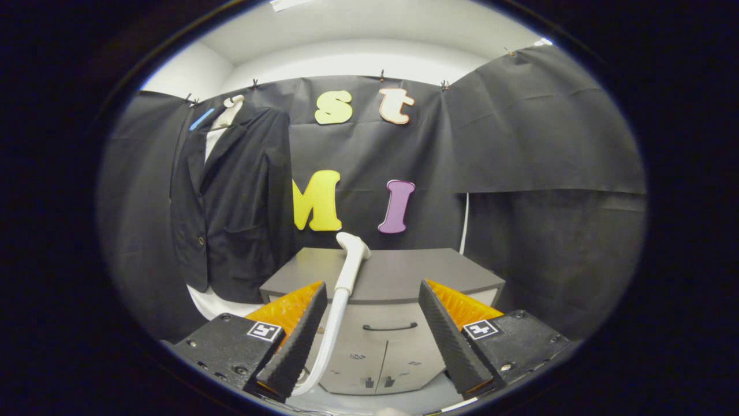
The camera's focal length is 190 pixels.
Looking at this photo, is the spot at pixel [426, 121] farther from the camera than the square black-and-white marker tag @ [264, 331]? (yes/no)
yes

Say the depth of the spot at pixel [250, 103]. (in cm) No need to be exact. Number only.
38

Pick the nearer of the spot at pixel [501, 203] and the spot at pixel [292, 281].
spot at pixel [292, 281]

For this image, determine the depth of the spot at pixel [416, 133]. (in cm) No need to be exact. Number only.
87

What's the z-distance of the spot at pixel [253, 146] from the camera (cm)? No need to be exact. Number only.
37

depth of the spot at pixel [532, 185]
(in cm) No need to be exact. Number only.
44

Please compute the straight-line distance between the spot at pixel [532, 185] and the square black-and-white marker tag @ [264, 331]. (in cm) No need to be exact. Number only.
70

